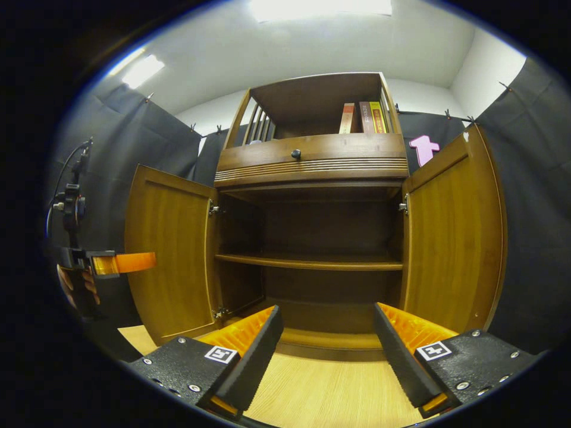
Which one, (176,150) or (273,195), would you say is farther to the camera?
(176,150)

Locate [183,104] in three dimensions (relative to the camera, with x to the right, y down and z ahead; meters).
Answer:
(-1.716, -1.901, 2.174)

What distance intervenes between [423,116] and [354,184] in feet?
3.351

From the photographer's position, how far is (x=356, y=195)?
0.580 metres

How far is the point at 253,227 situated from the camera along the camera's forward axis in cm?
84.1

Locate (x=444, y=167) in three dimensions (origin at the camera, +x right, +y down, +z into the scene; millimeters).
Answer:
(233, -84, 203)

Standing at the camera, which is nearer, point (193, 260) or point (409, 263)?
point (409, 263)

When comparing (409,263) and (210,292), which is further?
(210,292)

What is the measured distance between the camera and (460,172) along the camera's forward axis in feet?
0.538

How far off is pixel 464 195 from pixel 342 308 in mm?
755

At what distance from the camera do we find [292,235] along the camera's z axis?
880 millimetres

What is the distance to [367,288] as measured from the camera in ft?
2.341

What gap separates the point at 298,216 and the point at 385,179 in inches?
20.21

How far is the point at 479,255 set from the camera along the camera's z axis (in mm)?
122

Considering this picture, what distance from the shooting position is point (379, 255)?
620mm

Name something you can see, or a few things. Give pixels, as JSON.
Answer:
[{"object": "white ceiling", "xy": [320, 53]}]

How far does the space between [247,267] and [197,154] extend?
1.111 m

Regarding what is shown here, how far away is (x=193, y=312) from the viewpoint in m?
0.447
